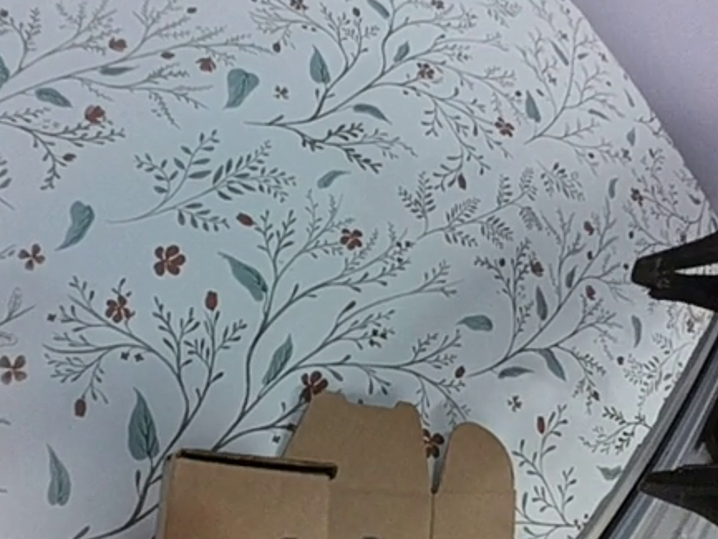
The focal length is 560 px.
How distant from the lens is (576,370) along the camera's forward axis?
1.209 feet

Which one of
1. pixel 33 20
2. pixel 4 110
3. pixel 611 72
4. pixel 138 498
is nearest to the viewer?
pixel 138 498

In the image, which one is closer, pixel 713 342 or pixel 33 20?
pixel 33 20

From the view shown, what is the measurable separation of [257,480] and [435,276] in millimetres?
203

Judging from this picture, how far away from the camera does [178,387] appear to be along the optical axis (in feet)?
0.822

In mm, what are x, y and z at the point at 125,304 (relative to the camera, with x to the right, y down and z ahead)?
(-111, 17, 252)

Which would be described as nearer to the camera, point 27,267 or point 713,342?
point 27,267

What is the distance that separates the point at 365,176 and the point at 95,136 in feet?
0.526

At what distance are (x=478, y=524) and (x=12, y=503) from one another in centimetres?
23.1

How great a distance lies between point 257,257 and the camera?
292 mm

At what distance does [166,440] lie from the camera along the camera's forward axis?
0.239 m

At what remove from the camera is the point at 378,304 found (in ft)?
1.033

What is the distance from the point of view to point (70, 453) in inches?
8.56

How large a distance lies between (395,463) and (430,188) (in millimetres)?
177

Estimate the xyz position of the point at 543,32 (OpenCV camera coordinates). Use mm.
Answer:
(185, -234, 509)

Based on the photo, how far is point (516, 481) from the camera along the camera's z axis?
31.6 centimetres

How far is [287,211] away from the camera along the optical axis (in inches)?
12.17

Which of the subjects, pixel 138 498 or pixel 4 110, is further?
pixel 4 110

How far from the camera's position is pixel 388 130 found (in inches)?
14.36

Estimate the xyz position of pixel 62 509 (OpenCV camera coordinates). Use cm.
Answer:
(-12.8, 10.5, 20.7)

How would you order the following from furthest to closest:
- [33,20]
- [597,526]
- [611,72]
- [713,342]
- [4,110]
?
[611,72] → [713,342] → [597,526] → [33,20] → [4,110]

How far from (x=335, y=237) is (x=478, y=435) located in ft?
0.444

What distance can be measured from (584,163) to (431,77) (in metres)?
0.158
